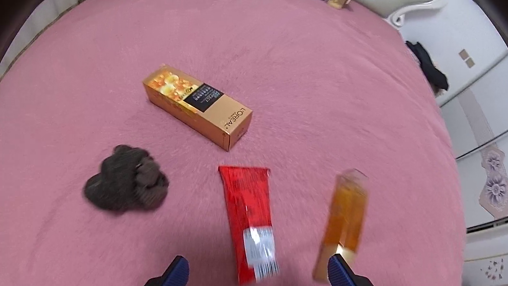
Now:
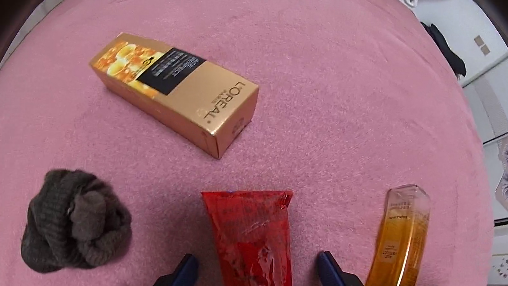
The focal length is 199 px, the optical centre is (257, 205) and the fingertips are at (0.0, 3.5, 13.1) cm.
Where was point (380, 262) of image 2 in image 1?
[332, 220]
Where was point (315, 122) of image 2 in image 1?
[286, 132]
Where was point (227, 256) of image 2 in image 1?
[233, 198]
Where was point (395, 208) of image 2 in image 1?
[342, 186]
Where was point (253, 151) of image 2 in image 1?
[248, 148]
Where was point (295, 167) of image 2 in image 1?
[272, 158]
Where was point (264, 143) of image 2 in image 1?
[254, 143]
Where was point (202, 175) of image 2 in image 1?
[218, 159]
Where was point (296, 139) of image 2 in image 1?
[274, 142]
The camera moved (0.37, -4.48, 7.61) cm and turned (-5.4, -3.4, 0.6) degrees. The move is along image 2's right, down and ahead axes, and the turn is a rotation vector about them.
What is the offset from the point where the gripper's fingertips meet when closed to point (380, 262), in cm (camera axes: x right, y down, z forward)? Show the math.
In image 1: (332, 220)
Lens distortion: too large to triangulate
Depth ≈ 11.3 cm
Right of the camera ≈ 8.4 cm
Down from the camera ≈ 3.9 cm
Offset = (right, down, depth) - fingertips = (8.4, 3.9, 11.3) - (0.0, 3.5, 13.1) = (8.4, 0.4, -1.8) cm
Is that point where the fingertips would close? no
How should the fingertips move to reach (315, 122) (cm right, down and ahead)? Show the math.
In image 1: (286, 132)
Lens distortion: too large to triangulate
Depth ≈ 13.0 cm
Right of the camera ≈ 4.1 cm
Down from the camera ≈ -5.9 cm
Offset = (right, down, depth) - fingertips = (4.1, -5.9, 13.0) - (0.0, 3.5, 13.1) = (4.1, -9.4, -0.1) cm
Is that point where the fingertips would close? no
